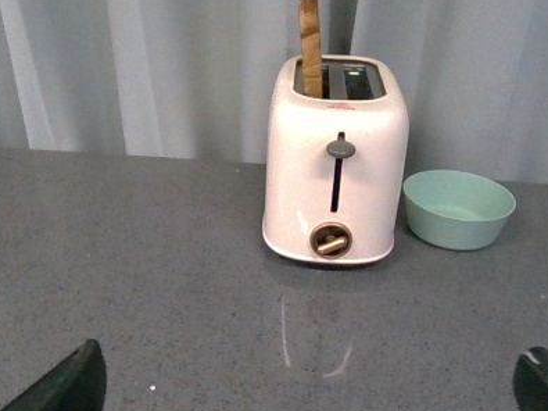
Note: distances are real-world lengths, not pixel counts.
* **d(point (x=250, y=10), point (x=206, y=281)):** 34.5 centimetres
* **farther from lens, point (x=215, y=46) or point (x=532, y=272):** point (x=215, y=46)
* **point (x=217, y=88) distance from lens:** 77.0 centimetres
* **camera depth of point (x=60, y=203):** 67.7 centimetres
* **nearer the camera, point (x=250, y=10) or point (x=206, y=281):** point (x=206, y=281)
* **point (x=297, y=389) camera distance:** 41.6 centimetres
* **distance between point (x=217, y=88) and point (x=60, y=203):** 26.1 centimetres
